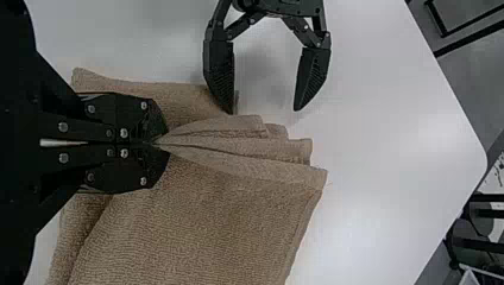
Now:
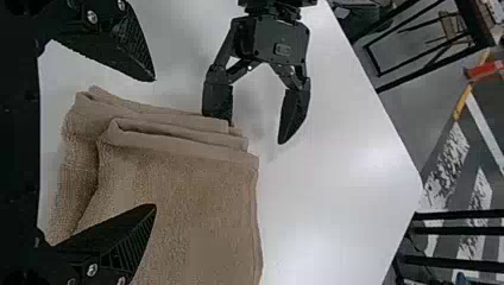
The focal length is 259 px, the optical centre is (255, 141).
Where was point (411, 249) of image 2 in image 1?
[472, 233]
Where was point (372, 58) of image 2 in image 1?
[436, 16]
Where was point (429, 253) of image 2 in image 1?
[494, 238]
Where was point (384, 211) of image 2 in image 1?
[427, 190]
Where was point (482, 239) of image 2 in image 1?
out of view
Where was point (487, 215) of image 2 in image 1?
out of view
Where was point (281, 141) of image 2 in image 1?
[297, 108]
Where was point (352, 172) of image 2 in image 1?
[388, 144]
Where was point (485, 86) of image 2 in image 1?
out of view
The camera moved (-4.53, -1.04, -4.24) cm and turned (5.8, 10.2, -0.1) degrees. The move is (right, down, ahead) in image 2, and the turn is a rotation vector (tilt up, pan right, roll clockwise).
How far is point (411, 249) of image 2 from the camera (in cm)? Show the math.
Same point in image 1: (472, 233)
Lens distortion: small
Without the rotation = (472, 233) rotated by (-5.8, -10.2, 0.1) degrees = (409, 251)
Disparity in x = 409 - 411 = -2 px, too small to triangulate
Depth ≈ 199.5 cm
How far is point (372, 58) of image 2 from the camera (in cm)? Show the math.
Same point in image 1: (436, 16)
Lens distortion: small
Without the rotation = (436, 16) rotated by (-5.8, -10.2, 0.1) degrees = (369, 57)
Disparity in x = 369 - 372 = -3 px, too small to triangulate
Depth ≈ 260.3 cm
